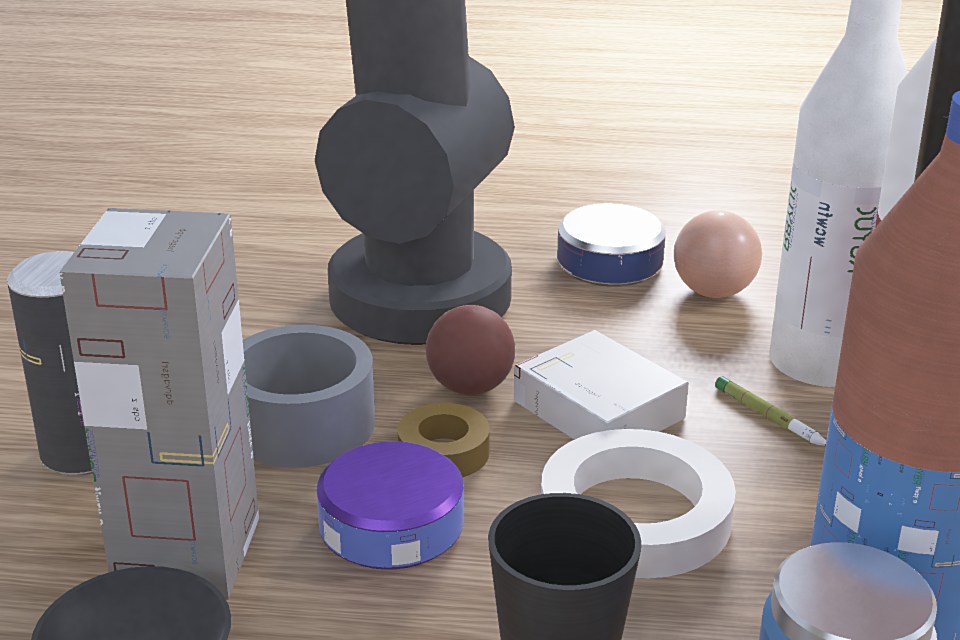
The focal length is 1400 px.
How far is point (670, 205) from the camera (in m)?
1.218
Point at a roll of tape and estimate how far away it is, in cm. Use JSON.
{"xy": [662, 466], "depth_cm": 86.1}
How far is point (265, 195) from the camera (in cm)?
123.2
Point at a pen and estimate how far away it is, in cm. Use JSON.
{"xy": [769, 411], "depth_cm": 92.3}
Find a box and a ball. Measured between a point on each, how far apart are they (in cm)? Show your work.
Box: at (599, 388), depth ≈ 90.7 cm
Ball: at (470, 350), depth ≈ 91.6 cm
Difference across the image ≈ 8.7 cm
Depth difference = 91.6 - 90.7 = 0.9 cm
Total distance = sqrt(difference across the image^2 + depth difference^2) = sqrt(8.7^2 + 0.9^2) = 8.7 cm
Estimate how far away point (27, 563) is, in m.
0.798
